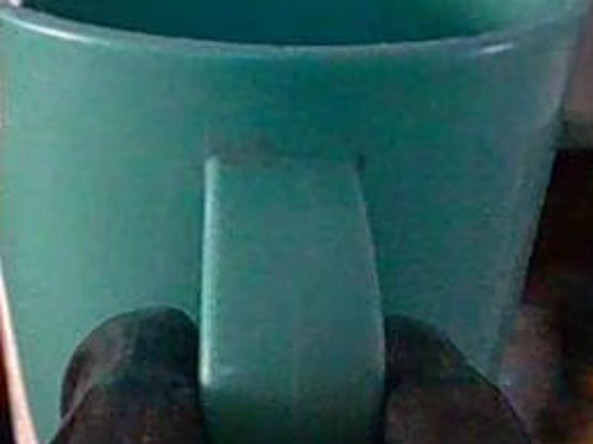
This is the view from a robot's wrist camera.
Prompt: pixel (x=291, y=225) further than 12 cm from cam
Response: no

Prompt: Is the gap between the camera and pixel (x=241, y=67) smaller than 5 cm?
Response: no

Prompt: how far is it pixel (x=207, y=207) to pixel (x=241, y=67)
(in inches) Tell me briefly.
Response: Measured in 3D, the distance from pixel (x=207, y=207) to pixel (x=241, y=67) is 0.5 in.

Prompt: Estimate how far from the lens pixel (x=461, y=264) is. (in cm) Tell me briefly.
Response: In camera coordinates, pixel (x=461, y=264) has a depth of 11.3 cm.

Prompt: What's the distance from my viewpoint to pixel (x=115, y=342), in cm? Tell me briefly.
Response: Looking through the camera, pixel (x=115, y=342) is about 8.4 cm away.

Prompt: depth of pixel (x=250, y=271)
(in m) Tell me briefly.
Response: The range from the camera to pixel (x=250, y=271) is 0.079 m.

